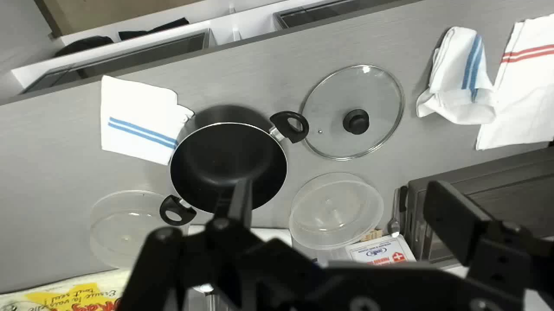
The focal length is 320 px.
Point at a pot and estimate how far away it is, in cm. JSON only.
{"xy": [230, 151], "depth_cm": 75.8}
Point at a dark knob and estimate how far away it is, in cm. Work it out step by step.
Position in the image: (356, 118)
Edge pixels: (343, 122), (369, 122)
Apparent span = 369 − 343 = 26 px
Actual span ≈ 5.8 cm
Distance = focal length × actual span / apparent span = 320 × 5.8 / 26 = 71.4 cm
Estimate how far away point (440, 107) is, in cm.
71.4
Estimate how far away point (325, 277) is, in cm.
8.5
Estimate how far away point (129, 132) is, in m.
0.684
